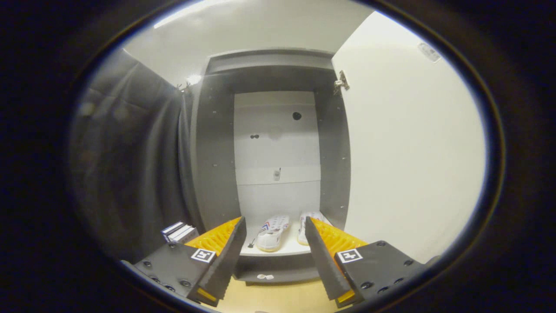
> what is distance of the point at (256,137) to the camera
(in centimetres) A rough figure will do.
Its depth is about 55 centimetres.
> Which is nearer to the camera, would you say: the point at (212,225) or the point at (246,138)?
It looks like the point at (212,225) is nearer.
> Compare the depth of the point at (270,101) and the point at (339,86). Which is farther?
The point at (270,101), I'd say.
> Compute the depth of the point at (319,174) in camera coordinates. (in centimetres) A rough figure will do.
Maybe 57 centimetres.
> How far is the point at (339,92) from me, looking through this camera? (in centimetres) A rough figure will do.
Looks like 32 centimetres.
> What's the straight distance from the point at (319,174) over to the point at (339,92)? (in centimetres) A rough figure will do.
roughly 37 centimetres
> Not the pixel distance, the real one: how far is the point at (270,101) from the point at (212,225)? (in centimetres) A rough figure will do.
approx 55 centimetres
